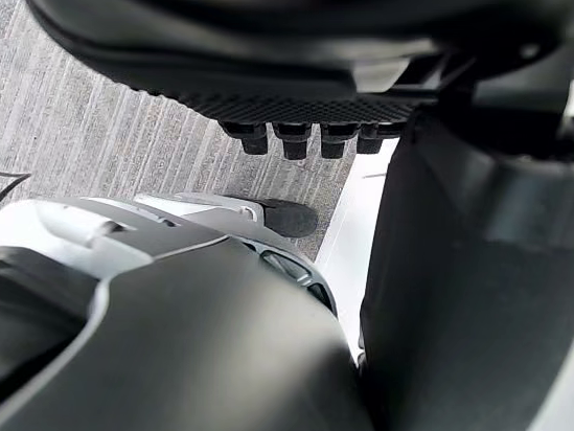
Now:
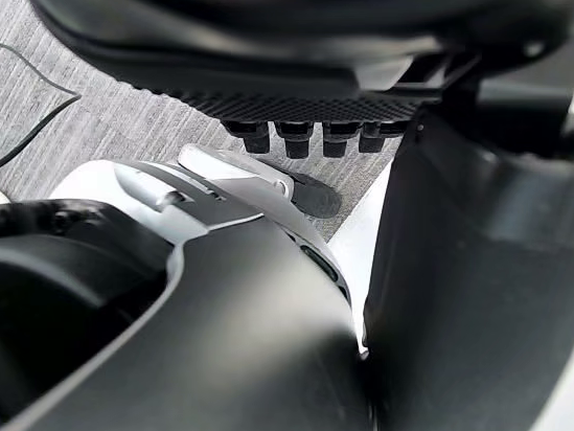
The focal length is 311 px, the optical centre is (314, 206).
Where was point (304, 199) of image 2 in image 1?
[279, 222]
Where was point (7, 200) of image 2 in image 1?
out of view
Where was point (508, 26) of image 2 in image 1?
on the gripper
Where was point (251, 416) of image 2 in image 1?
out of view
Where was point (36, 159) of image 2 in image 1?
out of view
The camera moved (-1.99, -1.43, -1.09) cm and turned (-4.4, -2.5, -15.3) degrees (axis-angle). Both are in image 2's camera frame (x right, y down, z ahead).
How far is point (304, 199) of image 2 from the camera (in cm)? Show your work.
Match in image 1: (279, 222)
Lens distortion: small
Corrected for the turn = (279, 222) rotated by (4.4, 2.5, 15.3) degrees = (293, 190)
Disparity in x = 293 - 304 = -11 px
Pixels from centre = 293 - 314 = -21 px
Depth = (focal length * move right - pixels from centre * move ahead) / disparity = (311 * (-1.99) - (-21) * (-1.09)) / (-11) = (-618.89 - 22.89) / (-11) = -641.78 / (-11) = 58.3 cm
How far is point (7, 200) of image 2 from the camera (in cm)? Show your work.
Match in image 1: out of view, so can't triangulate
Estimated depth ≈ 62.5 cm
